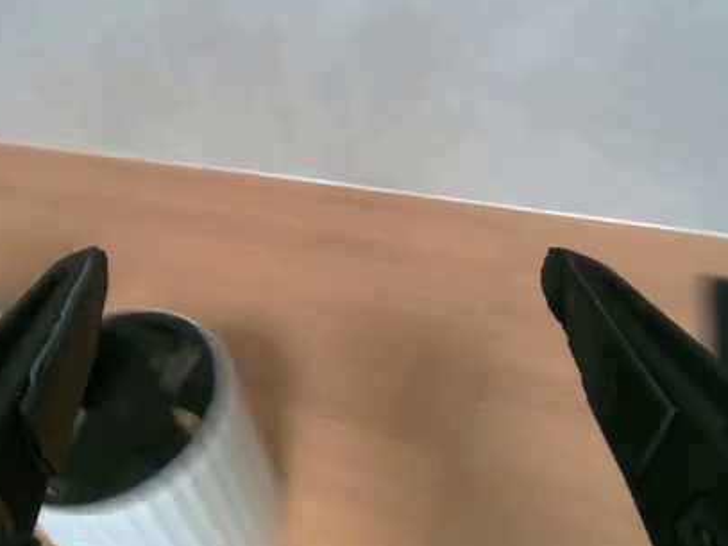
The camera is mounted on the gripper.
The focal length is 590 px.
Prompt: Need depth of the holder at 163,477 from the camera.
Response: 12.5 inches

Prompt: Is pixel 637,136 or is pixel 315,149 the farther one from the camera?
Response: pixel 315,149

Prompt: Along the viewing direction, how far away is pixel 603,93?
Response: 25.0 inches

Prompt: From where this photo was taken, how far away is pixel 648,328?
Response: 4.0 inches

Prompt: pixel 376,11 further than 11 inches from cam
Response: yes

